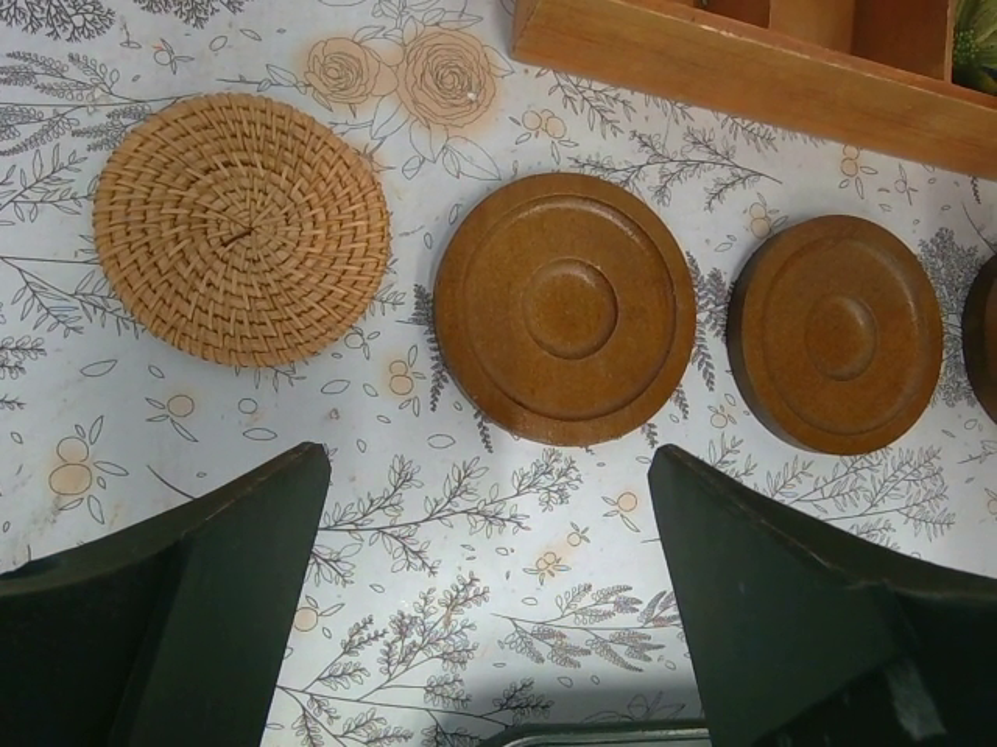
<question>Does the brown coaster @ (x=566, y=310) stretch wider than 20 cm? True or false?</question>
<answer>false</answer>
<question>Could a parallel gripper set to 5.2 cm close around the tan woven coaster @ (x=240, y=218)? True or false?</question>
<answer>false</answer>
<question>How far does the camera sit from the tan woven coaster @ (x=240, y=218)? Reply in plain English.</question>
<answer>Approximately 21.4 cm.</answer>
